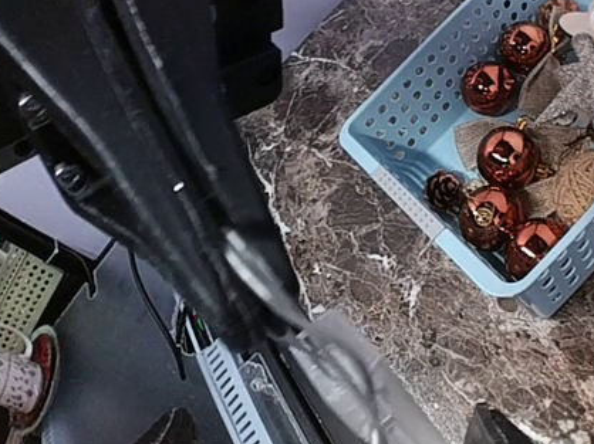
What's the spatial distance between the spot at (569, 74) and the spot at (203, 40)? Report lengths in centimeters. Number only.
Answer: 31.2
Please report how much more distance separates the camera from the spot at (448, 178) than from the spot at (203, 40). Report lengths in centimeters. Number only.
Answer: 28.1
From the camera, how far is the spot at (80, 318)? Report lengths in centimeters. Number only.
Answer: 72.5
